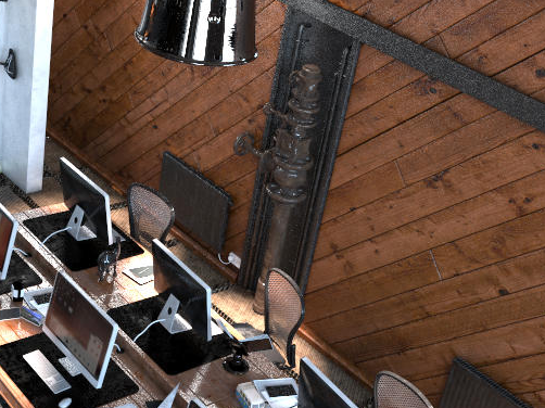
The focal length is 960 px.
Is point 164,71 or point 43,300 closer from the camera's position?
point 43,300

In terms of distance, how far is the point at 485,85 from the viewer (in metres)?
6.54

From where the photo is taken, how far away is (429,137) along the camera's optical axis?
23.2 feet

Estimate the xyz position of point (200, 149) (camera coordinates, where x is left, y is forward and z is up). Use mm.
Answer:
(684, 9124, 519)

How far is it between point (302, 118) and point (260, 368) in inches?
83.7

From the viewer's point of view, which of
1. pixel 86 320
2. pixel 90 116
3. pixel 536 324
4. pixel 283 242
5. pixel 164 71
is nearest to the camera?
pixel 86 320

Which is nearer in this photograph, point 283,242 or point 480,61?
point 480,61

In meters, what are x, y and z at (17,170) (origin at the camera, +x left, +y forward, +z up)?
(2.62, 9.90, 0.34)

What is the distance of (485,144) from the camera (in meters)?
6.70

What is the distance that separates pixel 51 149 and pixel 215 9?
26.0ft

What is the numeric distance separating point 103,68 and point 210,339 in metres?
4.20

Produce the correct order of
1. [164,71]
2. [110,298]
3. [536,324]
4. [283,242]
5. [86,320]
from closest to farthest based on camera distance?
1. [86,320]
2. [536,324]
3. [110,298]
4. [283,242]
5. [164,71]

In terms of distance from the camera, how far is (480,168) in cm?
678

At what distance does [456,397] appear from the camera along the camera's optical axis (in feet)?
23.8

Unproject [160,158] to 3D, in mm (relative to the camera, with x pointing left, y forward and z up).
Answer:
(1125, 9643, 451)

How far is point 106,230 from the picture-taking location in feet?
25.1

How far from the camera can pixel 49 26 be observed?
360 inches

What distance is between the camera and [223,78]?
8.66 metres

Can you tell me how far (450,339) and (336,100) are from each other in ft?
6.82

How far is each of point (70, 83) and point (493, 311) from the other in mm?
5698

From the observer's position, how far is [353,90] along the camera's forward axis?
7.52 meters

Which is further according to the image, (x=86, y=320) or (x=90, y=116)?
(x=90, y=116)

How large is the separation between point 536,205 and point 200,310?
2.42m
